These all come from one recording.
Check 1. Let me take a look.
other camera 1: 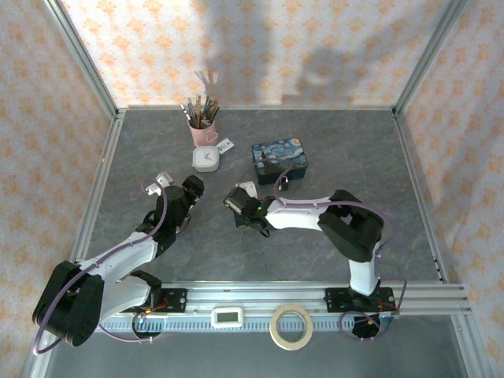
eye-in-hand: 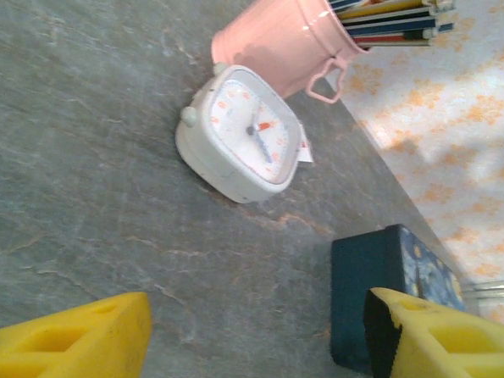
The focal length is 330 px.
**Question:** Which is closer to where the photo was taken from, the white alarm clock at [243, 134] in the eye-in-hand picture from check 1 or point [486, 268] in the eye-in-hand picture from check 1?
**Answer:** white alarm clock at [243, 134] in the eye-in-hand picture from check 1

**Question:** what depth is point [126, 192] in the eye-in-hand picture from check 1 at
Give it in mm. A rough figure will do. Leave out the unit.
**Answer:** 204

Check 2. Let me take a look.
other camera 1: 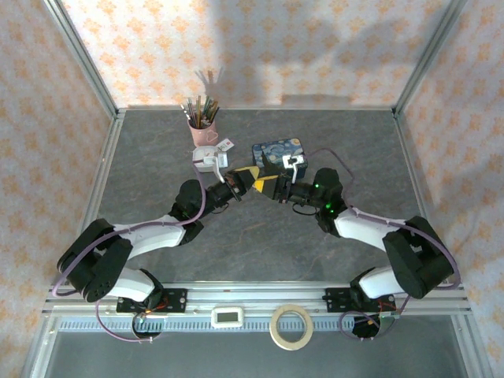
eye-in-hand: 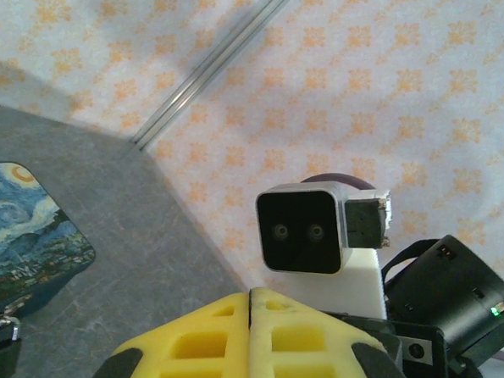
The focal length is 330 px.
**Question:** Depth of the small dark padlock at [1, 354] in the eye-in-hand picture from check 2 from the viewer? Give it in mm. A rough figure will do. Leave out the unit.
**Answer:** 246

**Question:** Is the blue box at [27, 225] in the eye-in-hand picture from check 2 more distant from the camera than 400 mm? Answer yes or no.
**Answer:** no

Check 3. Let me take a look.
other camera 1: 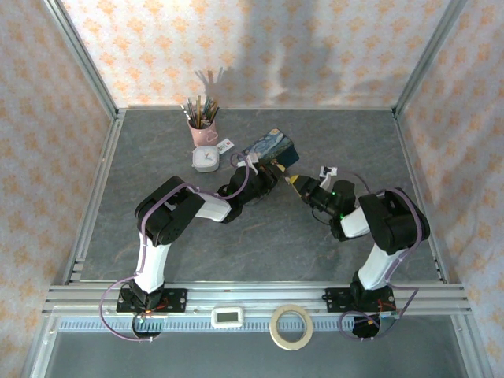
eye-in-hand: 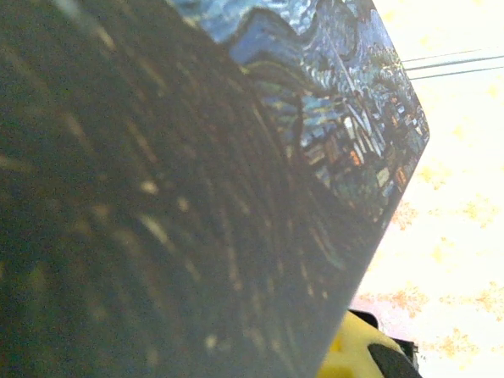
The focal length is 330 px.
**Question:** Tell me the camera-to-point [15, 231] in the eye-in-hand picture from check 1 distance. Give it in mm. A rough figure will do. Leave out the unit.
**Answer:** 156

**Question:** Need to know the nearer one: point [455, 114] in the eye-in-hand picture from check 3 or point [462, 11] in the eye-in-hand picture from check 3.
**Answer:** point [462, 11] in the eye-in-hand picture from check 3

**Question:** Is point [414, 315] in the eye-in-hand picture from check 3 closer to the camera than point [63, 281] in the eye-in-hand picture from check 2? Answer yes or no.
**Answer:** no

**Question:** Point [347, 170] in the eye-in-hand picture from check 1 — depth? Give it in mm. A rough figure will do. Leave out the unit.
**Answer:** 450

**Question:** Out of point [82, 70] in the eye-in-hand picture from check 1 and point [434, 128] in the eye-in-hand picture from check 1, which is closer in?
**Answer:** point [82, 70] in the eye-in-hand picture from check 1

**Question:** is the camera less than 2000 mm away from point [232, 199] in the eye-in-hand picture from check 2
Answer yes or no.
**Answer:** yes

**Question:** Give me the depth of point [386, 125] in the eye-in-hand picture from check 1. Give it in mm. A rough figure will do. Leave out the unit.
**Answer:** 561

